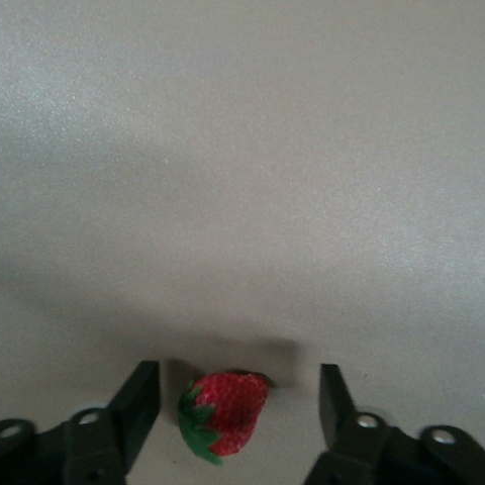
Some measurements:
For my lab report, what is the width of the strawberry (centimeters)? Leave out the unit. 2.9
